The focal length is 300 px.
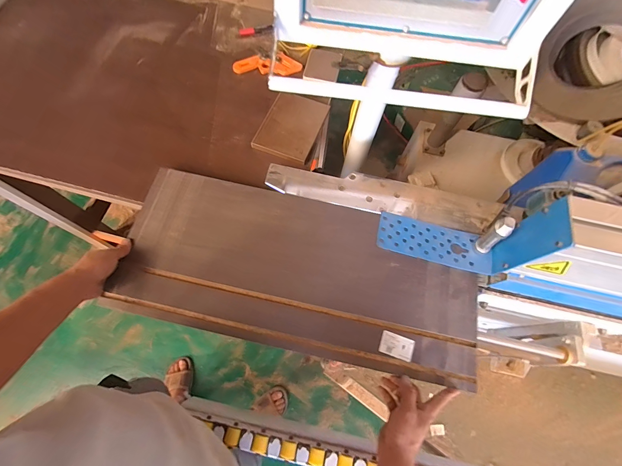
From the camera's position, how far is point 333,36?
51.5cm

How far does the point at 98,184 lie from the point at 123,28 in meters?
0.557

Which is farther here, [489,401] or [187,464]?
[489,401]

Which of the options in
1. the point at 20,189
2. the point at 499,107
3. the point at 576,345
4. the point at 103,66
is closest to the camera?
the point at 499,107

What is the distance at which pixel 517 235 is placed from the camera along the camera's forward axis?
0.537 m

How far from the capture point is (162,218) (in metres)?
0.630

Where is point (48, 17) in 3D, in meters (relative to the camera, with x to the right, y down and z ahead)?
(-0.745, -0.613, 0.850)

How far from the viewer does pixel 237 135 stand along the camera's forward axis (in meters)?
0.765

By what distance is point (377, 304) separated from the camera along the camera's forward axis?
1.946 feet

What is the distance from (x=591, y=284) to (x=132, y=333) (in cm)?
155.4

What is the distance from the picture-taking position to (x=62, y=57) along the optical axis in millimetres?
783

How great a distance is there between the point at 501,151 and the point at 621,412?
51.16 inches

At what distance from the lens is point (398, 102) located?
0.543 metres

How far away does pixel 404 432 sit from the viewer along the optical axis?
18.43 inches

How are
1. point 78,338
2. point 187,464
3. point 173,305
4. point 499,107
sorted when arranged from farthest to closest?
1. point 78,338
2. point 173,305
3. point 499,107
4. point 187,464

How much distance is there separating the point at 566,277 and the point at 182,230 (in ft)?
2.334

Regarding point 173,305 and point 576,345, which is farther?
point 576,345

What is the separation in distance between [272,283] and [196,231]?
0.195 metres

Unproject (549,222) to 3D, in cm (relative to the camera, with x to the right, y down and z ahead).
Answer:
(36.8, -1.6, 46.4)

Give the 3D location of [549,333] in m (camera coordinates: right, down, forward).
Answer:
(0.591, 0.249, 0.741)

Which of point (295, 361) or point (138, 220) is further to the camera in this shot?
point (295, 361)

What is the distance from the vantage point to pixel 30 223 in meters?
1.491

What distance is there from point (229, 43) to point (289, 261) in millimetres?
699
